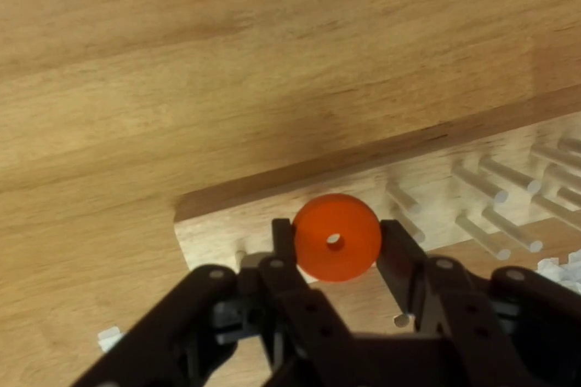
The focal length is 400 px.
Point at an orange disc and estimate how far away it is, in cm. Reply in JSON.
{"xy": [337, 223], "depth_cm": 15.5}
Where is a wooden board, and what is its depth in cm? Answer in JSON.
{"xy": [227, 230], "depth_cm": 19.9}
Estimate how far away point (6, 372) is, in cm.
22.8
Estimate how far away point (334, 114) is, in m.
0.191
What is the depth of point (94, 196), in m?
0.195
